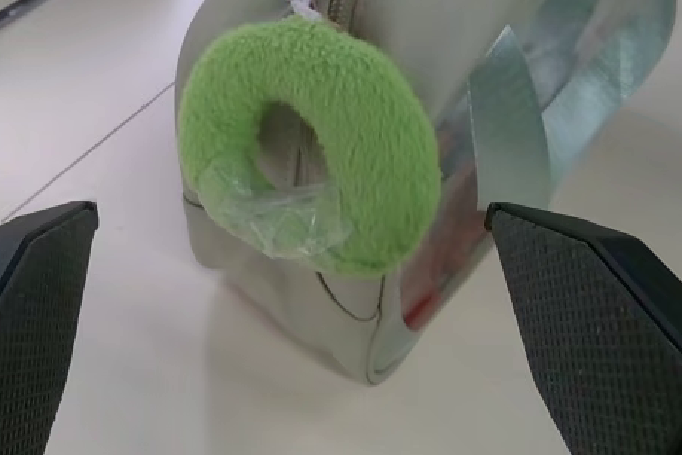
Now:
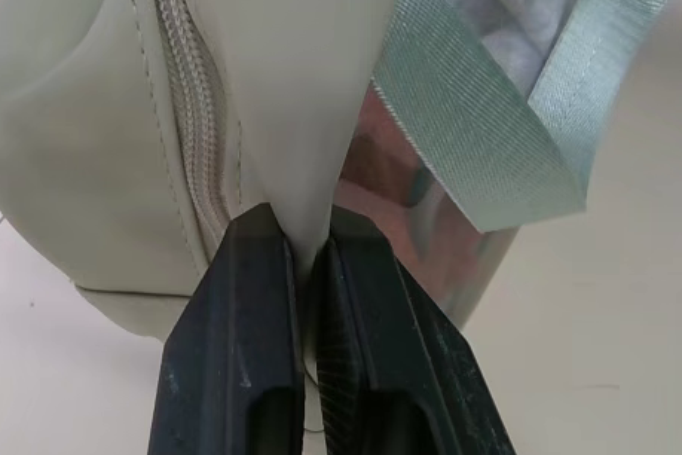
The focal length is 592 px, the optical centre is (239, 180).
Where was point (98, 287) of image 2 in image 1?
[202, 204]
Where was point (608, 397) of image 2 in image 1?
hidden
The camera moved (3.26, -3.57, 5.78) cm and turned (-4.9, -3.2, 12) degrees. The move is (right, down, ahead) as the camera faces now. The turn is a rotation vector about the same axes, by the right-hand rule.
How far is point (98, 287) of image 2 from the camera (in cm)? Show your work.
In image 1: (202, 204)
Lens distortion: small
Without the rotation = (202, 204) rotated by (4.9, 3.2, -12) degrees = (235, 157)
Disparity in x = 235 − 98 = 137 px
Pixels from centre = 235 − 239 = -4 px
Depth = (focal length × move right − pixels from centre × move ahead) / disparity = (592 × 3.26 − (-4) × 5.78) / 137 = (1929.92 − (-23.12)) / 137 = 1953.04 / 137 = 14.3 cm
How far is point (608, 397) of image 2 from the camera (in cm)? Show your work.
In image 1: hidden, so can't triangulate
Depth ≈ 17.5 cm
